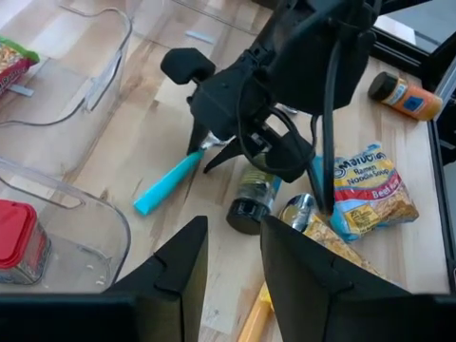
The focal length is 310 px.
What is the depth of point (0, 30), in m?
0.40
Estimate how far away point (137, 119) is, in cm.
38.9
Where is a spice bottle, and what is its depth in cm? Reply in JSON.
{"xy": [406, 96], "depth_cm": 51.8}
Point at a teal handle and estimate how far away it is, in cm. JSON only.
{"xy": [161, 190], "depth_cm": 33.9}
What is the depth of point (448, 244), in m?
0.43
